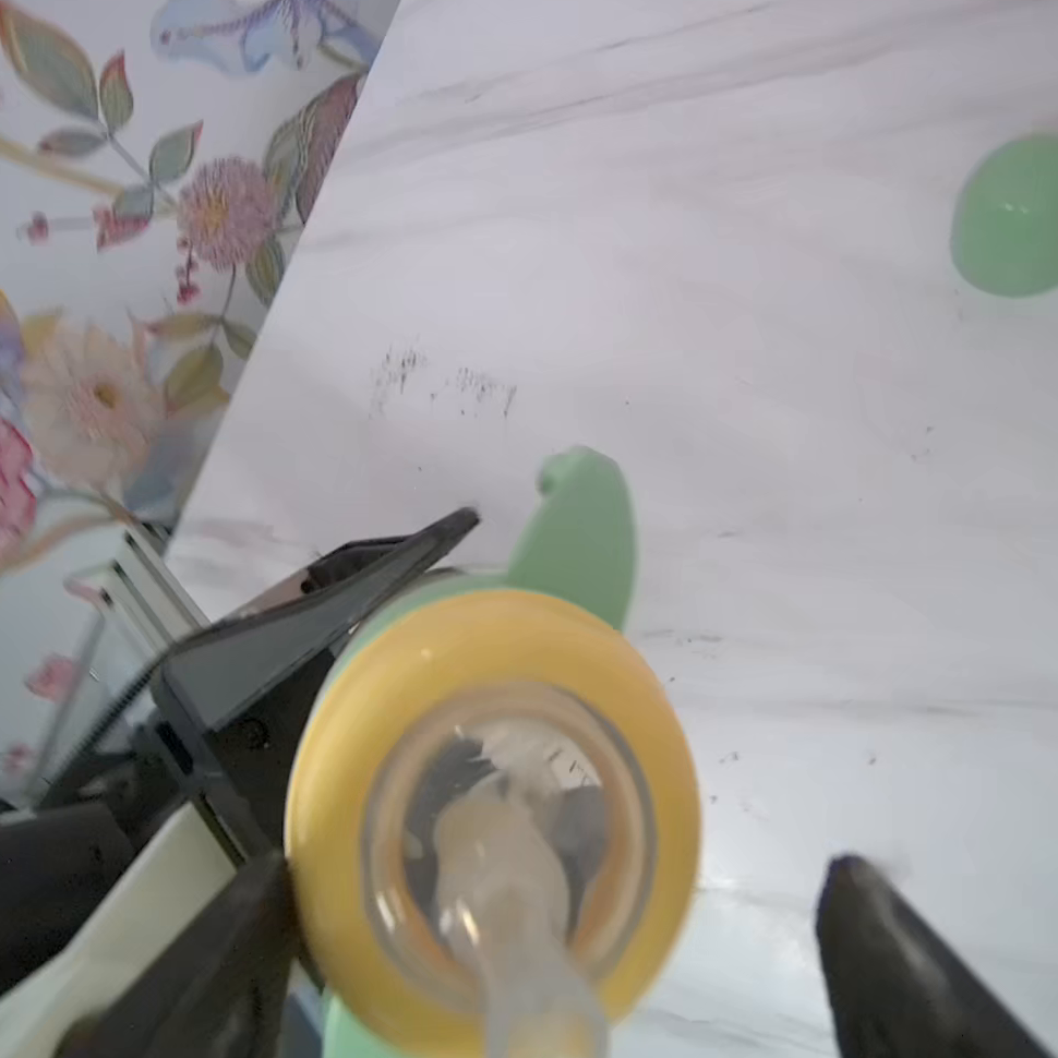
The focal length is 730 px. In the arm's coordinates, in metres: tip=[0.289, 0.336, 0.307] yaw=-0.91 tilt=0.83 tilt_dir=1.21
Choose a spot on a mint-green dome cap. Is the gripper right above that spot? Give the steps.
Mint-green dome cap: pixel (1026, 214)
Going straight down, the gripper lands at: (865, 734)
Error right in the picture ≈ 0.084 m
Error up in the picture ≈ 0.197 m
Picture right, in the arm's axes = (cos(yaw), sin(yaw)) = (cos(-0.91), sin(-0.91)) = (0.614, -0.790)
Picture up, in the arm's axes = (-sin(yaw), cos(yaw)) = (0.790, 0.614)
Move = error right × picture right + error up × picture up = 0.084 × (0.614, -0.790) + 0.197 × (0.790, 0.614) = (0.207, 0.055) m
Goal = tip + move = (0.289, 0.336) + (0.207, 0.055) = (0.496, 0.391) m
Distance to move = √(0.207² + 0.055²) = 0.214 m
Lined up (within 0.02 m)? 0.214 ≥ 0.02, so no
